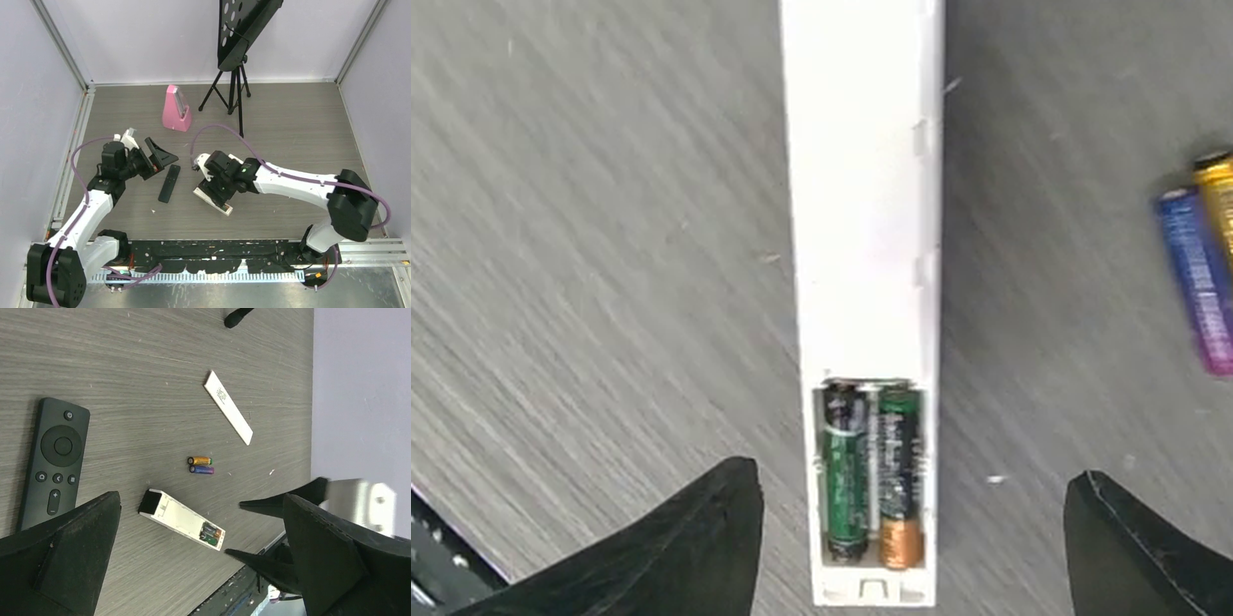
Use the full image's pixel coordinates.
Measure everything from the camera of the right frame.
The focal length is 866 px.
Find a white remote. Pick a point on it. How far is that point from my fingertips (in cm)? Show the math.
Where the fingertips would meet: at (910, 477), depth ≈ 14.9 cm
White remote: at (860, 198), depth ≈ 17.0 cm
Forward = object depth − fingertip depth = 17.0 − 14.9 = 2.1 cm
Right of the fingertips ≈ -1.0 cm
Down from the fingertips ≈ -5.3 cm
Distance = √(forward² + right² + down²) = √(2.1² + (-1.0)² + (-5.3)²) = 5.8 cm
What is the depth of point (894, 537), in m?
0.199
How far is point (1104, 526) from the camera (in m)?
0.111
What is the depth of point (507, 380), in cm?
21.1
